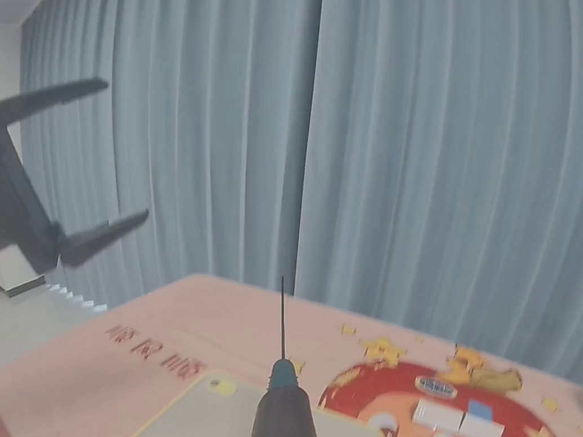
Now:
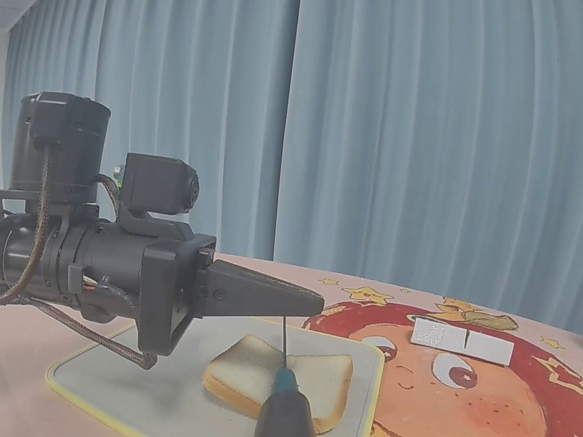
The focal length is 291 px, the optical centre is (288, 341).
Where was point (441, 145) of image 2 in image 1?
[468, 162]
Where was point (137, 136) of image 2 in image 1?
[157, 141]
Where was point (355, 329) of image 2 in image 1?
[365, 403]
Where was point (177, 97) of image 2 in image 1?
[196, 101]
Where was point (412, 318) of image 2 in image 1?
[419, 382]
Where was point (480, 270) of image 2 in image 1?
[499, 291]
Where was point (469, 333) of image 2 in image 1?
[467, 409]
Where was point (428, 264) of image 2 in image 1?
[449, 283]
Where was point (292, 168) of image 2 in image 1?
[315, 181]
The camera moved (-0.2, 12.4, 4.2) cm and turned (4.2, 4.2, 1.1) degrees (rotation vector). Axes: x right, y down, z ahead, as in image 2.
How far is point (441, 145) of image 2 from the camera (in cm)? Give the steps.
In image 1: (468, 162)
Lens distortion: too large to triangulate
Depth by eye ≈ 76.7 cm
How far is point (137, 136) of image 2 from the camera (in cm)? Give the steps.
In image 1: (157, 141)
Lens distortion: too large to triangulate
Depth by eye ≈ 116.8 cm
